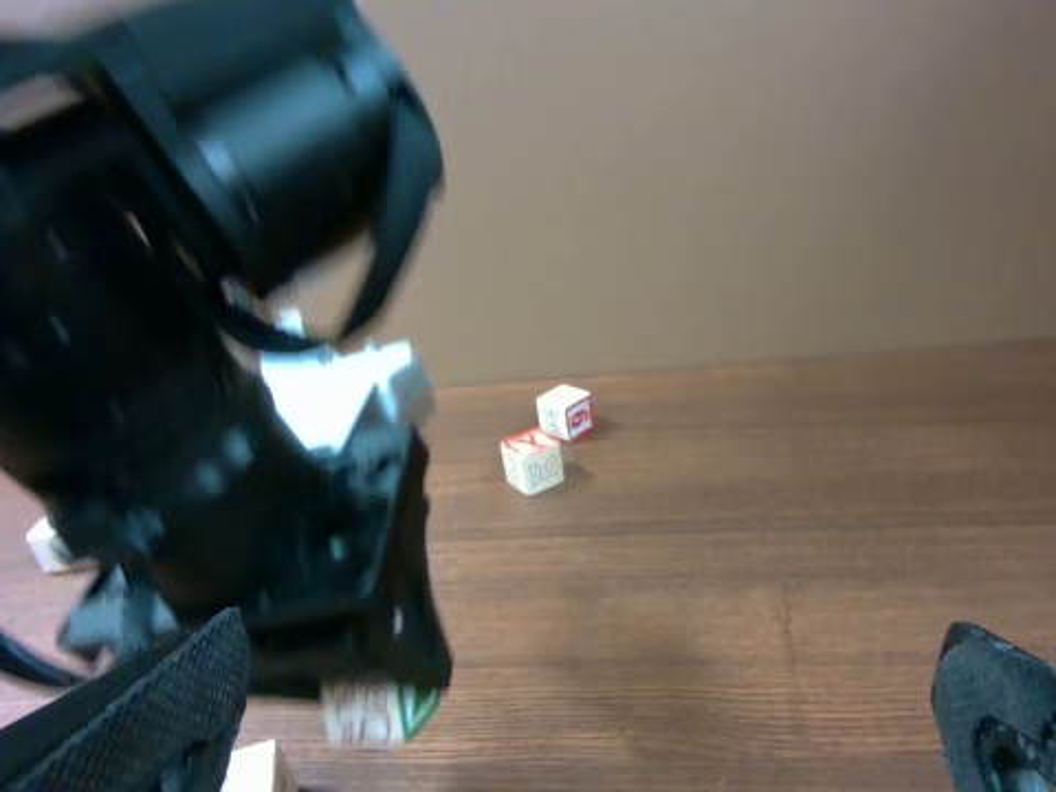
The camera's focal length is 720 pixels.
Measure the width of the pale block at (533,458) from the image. 3.8 cm
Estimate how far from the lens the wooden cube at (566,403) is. 52.2 cm
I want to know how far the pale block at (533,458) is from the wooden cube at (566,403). 6.9 cm
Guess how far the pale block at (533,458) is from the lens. 46.6 cm
